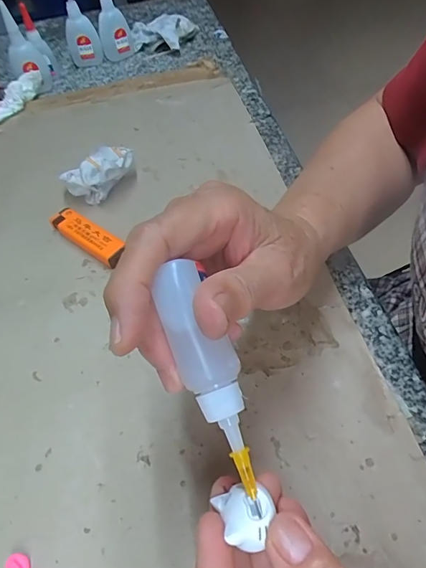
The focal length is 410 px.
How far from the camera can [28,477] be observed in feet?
0.756

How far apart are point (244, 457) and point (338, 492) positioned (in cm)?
8.7

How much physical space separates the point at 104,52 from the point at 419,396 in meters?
0.610

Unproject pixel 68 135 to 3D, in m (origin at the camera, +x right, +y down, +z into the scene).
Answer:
(-0.167, -0.172, 0.466)

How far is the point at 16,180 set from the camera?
1.378 ft

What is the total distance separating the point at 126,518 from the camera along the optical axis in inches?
8.37

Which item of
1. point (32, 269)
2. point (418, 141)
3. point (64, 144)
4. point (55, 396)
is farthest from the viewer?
point (64, 144)

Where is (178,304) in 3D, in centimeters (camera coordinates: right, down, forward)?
(-1.3, 0.8, 15.7)

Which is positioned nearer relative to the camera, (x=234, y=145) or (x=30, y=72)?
(x=234, y=145)

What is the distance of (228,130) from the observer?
44.2cm

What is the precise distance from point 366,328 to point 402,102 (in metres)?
0.175

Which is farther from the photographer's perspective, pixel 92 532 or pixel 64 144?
pixel 64 144

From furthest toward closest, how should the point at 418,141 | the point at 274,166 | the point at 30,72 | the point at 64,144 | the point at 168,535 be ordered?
the point at 30,72
the point at 64,144
the point at 274,166
the point at 418,141
the point at 168,535

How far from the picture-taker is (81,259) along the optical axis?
0.336m

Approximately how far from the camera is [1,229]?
0.379m

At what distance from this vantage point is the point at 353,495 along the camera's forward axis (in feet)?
0.694

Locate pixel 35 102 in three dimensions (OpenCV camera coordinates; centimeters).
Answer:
(-23.6, -24.2, 53.4)

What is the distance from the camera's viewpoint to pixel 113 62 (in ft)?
1.974

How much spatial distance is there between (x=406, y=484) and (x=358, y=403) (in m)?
0.045

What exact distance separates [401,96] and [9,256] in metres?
0.344

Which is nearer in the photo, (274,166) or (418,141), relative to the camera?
(418,141)

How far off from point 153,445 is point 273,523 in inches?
3.92

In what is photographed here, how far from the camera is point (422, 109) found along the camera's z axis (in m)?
0.287
